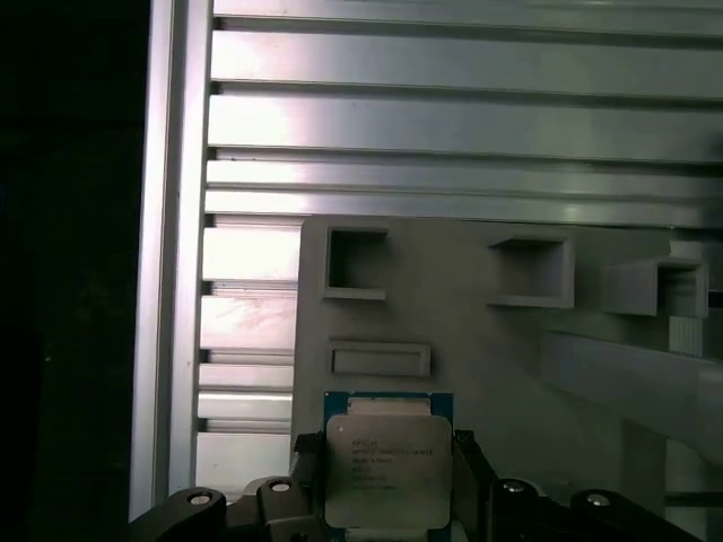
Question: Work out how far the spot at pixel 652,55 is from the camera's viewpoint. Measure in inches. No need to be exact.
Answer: 11 inches

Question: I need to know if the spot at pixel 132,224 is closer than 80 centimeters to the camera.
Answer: no

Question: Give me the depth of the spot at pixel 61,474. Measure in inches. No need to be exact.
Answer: 42 inches

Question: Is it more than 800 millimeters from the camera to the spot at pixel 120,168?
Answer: yes

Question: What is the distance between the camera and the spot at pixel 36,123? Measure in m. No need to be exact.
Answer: 1.07 meters

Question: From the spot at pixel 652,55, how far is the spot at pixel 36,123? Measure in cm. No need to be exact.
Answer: 127 centimeters

